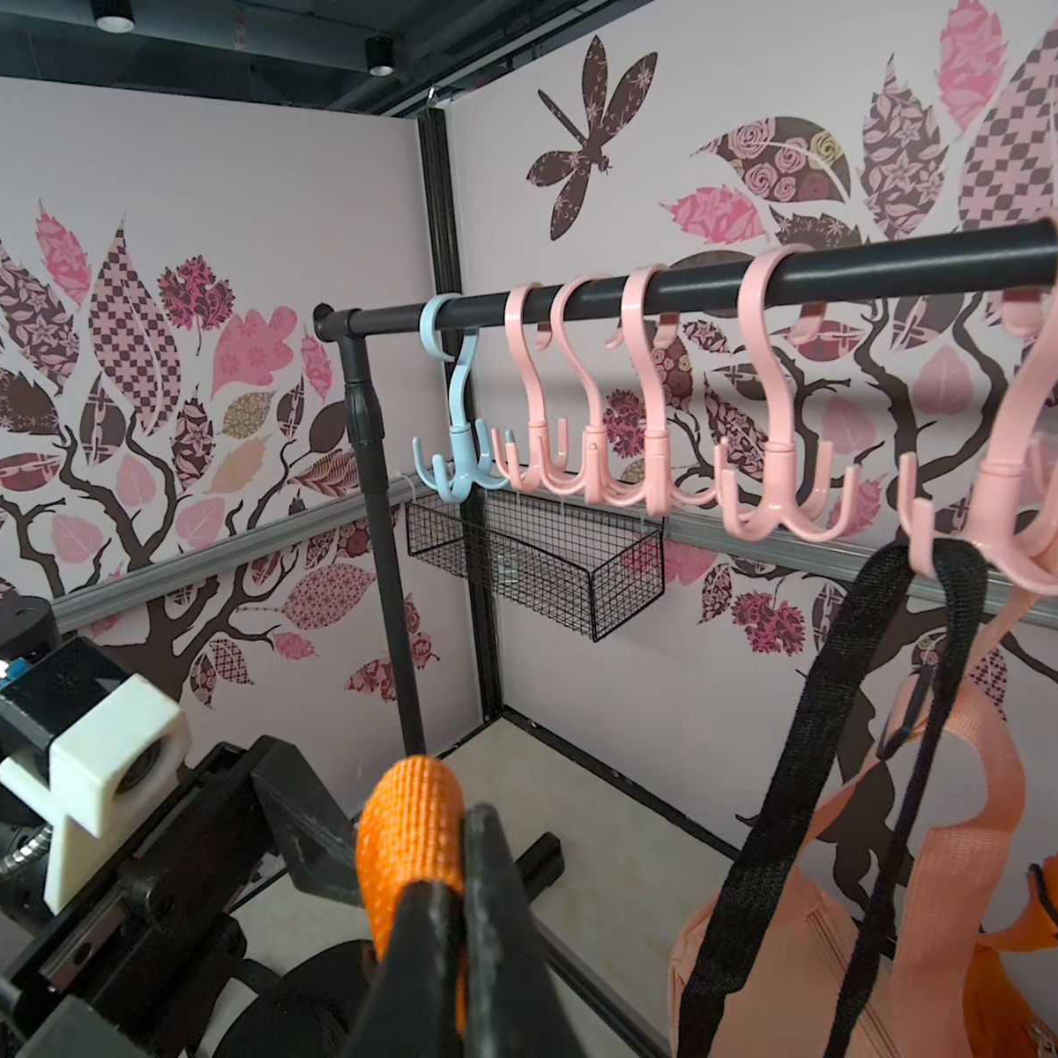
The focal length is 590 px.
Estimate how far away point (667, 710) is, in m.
0.857
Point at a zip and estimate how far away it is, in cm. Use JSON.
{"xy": [815, 916], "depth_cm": 42.2}
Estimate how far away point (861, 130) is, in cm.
51.4
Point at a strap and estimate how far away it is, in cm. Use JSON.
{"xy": [963, 570], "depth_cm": 21.1}
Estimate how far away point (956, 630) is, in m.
0.210
